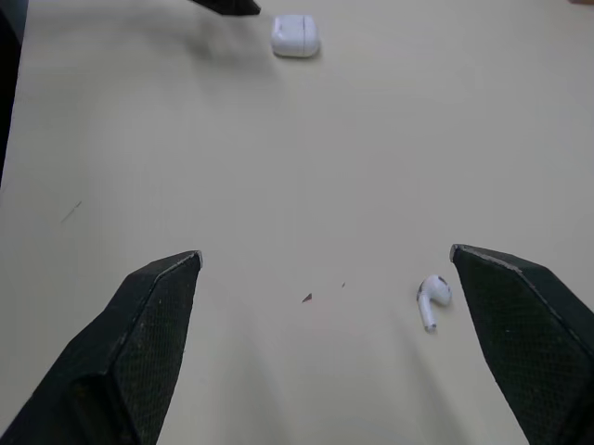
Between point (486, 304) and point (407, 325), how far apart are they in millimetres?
108

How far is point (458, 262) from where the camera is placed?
0.334 ft

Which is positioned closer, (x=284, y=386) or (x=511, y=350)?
(x=511, y=350)

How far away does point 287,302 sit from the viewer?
18.7cm

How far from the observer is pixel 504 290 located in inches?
3.06

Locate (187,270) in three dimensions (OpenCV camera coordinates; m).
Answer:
(-0.028, 0.012, 0.092)

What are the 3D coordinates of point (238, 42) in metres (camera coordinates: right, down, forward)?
(-0.056, -0.174, 0.345)

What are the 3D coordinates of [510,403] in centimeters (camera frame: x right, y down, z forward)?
(4.7, 3.9, 7.8)

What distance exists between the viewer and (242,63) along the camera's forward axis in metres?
0.328

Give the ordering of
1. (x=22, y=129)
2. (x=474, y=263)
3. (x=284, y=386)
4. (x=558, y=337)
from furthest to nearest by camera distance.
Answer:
(x=22, y=129) > (x=284, y=386) > (x=474, y=263) > (x=558, y=337)

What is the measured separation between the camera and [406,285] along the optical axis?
0.203m

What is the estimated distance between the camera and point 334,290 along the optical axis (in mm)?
197

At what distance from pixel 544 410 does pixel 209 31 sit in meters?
0.381

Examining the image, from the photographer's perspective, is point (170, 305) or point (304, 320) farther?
point (304, 320)

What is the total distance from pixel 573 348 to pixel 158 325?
0.246ft

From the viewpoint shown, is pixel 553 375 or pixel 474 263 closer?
pixel 553 375

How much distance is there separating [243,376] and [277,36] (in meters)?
0.296

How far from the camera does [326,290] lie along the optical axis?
19.7 cm

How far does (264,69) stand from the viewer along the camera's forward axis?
326mm

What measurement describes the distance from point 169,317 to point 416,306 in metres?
0.151

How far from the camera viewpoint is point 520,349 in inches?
2.88

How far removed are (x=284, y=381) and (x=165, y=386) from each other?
9.2 cm

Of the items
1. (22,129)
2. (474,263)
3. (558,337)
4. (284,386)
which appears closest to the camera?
(558,337)
